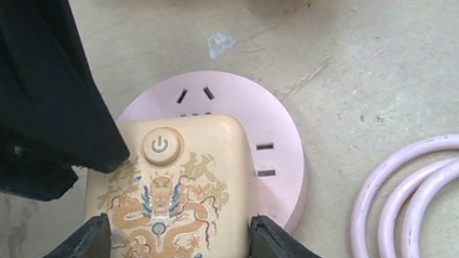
how far ahead along the gripper direction is the beige cube plug
A rough figure will do. Reply in plain English. -> 0.01m in the pointing direction.
distance gripper fingertips→the round pink socket? A rough figure will do. Reply in plain English. -> approx 0.10m
